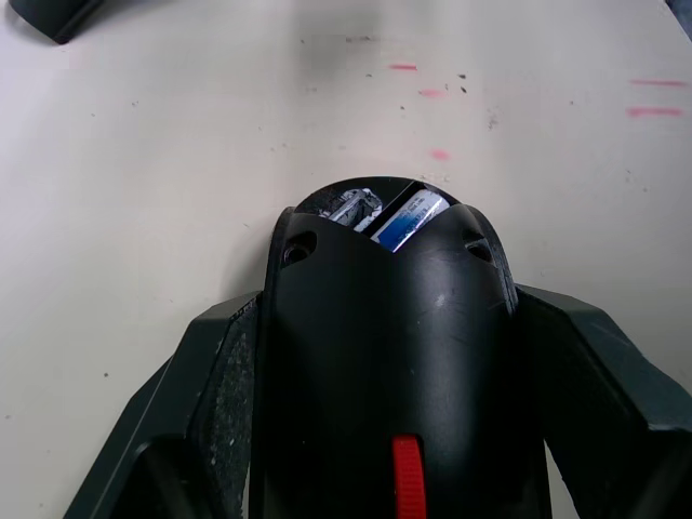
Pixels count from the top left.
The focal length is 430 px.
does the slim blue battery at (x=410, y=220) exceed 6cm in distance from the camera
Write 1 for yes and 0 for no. 1
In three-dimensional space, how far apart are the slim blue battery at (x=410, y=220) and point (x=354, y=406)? about 4.7cm
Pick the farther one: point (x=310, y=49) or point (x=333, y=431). point (x=310, y=49)
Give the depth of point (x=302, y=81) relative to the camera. about 18.2cm
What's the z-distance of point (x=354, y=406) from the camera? about 7.6cm
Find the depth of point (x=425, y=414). about 7.4cm
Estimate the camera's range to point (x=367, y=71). about 18.6cm
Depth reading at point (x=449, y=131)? about 16.6cm
